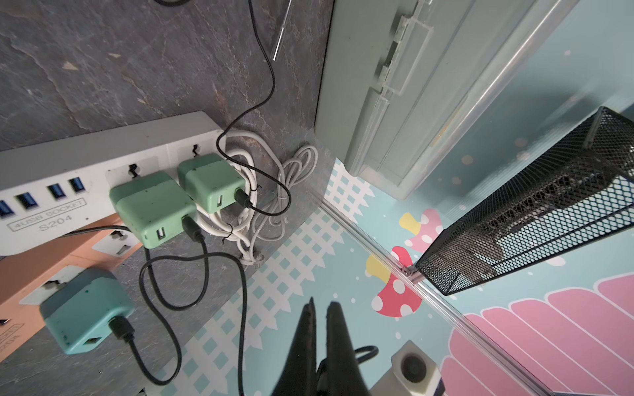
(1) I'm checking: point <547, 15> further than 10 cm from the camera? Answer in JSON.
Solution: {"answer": true}
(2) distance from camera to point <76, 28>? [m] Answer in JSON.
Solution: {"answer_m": 0.126}
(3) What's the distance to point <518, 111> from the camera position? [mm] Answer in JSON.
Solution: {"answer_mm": 388}
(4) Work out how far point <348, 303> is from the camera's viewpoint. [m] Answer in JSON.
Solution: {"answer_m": 0.758}
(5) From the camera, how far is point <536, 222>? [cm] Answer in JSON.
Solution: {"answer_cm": 29.8}
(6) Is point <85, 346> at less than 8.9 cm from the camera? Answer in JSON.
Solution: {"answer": false}
